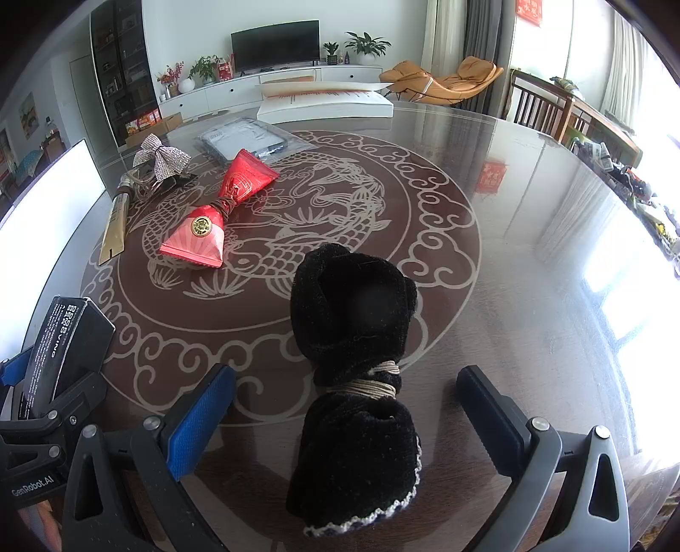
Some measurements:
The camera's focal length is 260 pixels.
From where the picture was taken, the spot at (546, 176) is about 0.262 m away.
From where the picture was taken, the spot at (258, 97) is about 2.005 m away.
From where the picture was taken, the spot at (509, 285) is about 0.147 m away.
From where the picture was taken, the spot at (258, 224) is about 0.178 m away.
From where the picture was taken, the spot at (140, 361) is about 0.114 m away.
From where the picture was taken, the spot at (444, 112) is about 0.385 m away.
